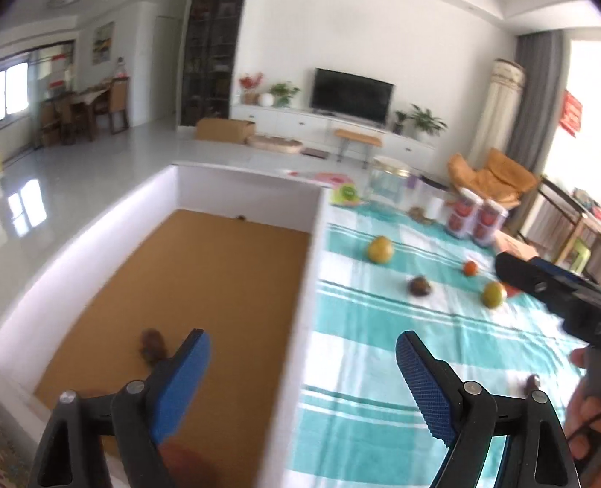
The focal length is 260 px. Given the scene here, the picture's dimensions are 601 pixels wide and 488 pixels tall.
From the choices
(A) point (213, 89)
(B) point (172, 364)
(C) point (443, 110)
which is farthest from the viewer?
(A) point (213, 89)

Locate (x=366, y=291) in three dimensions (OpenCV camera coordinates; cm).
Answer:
(10.3, 7.4, 39.4)

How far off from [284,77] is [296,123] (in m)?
0.600

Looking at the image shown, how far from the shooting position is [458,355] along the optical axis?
307 millimetres

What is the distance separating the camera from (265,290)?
35.8 centimetres

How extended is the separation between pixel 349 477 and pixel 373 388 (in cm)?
11.1

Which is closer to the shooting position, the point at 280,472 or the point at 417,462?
the point at 280,472

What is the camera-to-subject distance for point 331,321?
0.337m

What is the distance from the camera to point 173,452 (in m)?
0.164

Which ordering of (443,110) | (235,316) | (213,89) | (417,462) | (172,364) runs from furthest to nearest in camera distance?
(213,89) → (443,110) → (235,316) → (417,462) → (172,364)

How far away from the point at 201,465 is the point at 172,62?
4.697m

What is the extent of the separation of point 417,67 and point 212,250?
2.966m

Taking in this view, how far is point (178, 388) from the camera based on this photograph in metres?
0.073

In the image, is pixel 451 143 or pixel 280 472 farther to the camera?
pixel 451 143

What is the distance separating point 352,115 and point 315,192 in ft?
8.729

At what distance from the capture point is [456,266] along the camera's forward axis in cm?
49.3

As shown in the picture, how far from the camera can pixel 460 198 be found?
566mm

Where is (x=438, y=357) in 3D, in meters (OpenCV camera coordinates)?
(0.192, 0.154, 0.304)

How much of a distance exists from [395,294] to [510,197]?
183.0 centimetres

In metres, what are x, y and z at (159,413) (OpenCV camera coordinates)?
(-0.042, 0.049, 0.057)

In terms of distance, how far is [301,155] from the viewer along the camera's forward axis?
2.612 metres

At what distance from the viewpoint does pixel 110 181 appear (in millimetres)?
1867

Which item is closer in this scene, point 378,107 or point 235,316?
point 235,316
